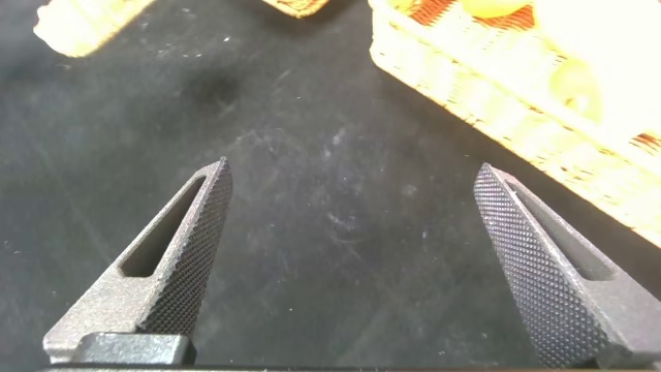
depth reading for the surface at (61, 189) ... 33.5 cm
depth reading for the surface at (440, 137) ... 29.5 cm
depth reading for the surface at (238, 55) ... 36.6 cm
